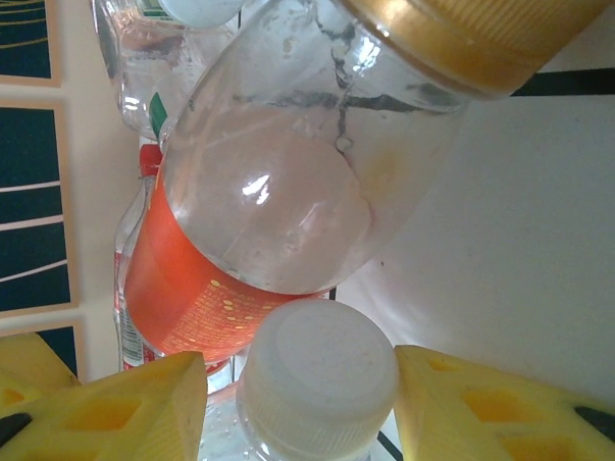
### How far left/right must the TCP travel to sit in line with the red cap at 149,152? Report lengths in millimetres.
77 to the left

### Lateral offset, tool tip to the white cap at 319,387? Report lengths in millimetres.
4 to the right

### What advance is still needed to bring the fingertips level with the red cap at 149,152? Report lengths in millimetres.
141

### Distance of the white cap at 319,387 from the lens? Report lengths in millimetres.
76

